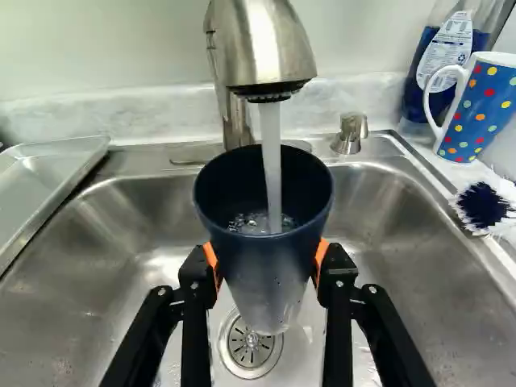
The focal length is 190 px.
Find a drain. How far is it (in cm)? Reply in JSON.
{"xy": [264, 367], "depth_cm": 31.3}
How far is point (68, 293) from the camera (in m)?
0.263
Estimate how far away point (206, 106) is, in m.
0.373
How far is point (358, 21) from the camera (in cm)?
31.1
